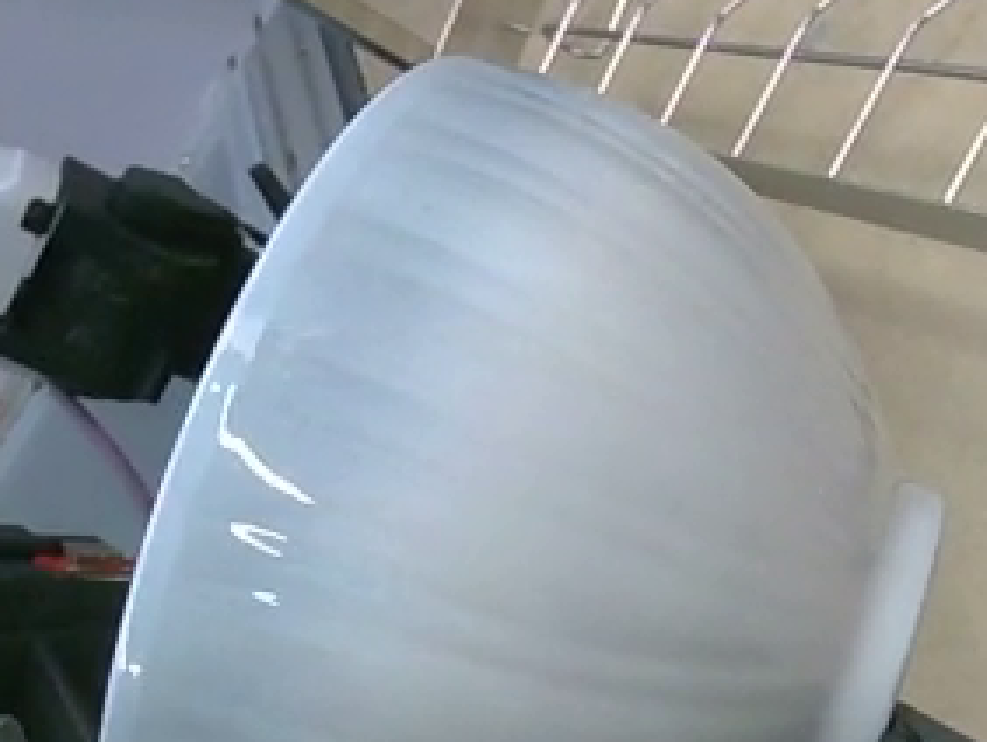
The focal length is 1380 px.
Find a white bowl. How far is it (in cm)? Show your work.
Pixel: (540, 551)
Edges: (165, 477), (882, 716)
Size in pixels = √((882 - 165)² + (716 - 477)²) = 756 px
Actual size ≈ 7.1 cm
Distance = focal length × actual size / size in pixels = 1380 × 7.1 / 756 = 13.0 cm
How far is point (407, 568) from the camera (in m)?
0.12
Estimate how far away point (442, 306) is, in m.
0.12
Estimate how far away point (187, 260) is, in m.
0.53
